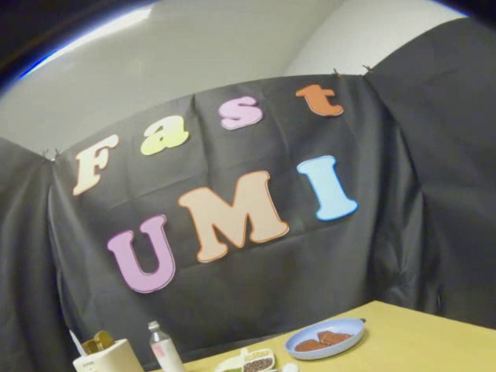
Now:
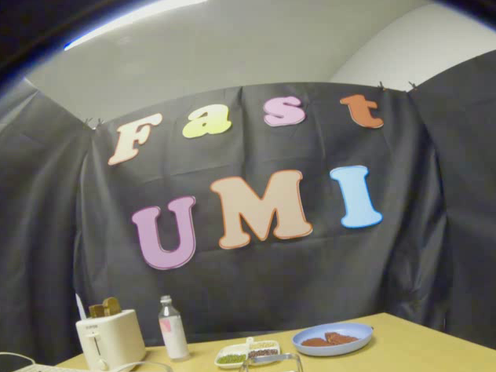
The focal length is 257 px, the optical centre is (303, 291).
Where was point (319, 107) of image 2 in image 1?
[275, 103]
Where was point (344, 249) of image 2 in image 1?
[324, 242]
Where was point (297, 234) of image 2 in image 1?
[274, 235]
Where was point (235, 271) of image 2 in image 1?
[219, 282]
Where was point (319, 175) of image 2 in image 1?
[286, 172]
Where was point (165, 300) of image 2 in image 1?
[153, 326]
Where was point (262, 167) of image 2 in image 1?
[227, 173]
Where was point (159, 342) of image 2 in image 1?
[157, 366]
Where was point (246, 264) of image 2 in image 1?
[228, 273]
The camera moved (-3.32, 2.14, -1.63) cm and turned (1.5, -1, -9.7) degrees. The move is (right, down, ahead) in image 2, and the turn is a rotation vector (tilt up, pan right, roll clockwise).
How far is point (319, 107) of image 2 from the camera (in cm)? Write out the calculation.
Match in image 1: (275, 103)
Lens distortion: too large to triangulate
Depth: about 93.3 cm
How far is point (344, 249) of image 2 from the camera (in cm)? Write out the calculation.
Match in image 1: (324, 242)
Lens distortion: too large to triangulate
Depth: about 99.3 cm
